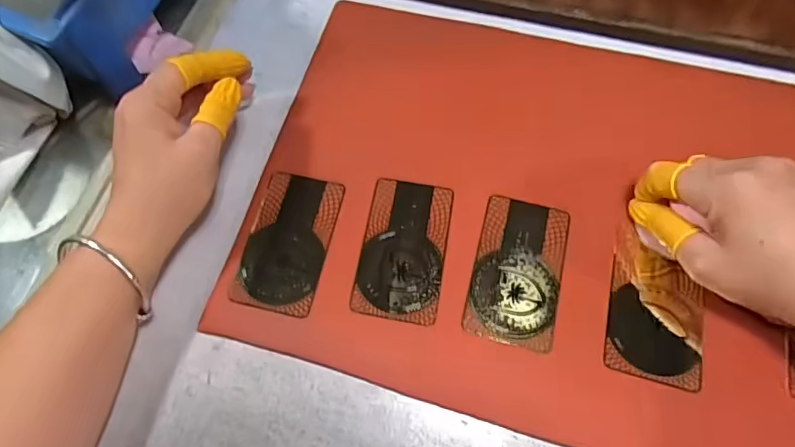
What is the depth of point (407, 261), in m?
0.300
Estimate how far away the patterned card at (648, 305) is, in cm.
28.4
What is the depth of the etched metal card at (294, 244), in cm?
30.8
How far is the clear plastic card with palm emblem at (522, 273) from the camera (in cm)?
29.5
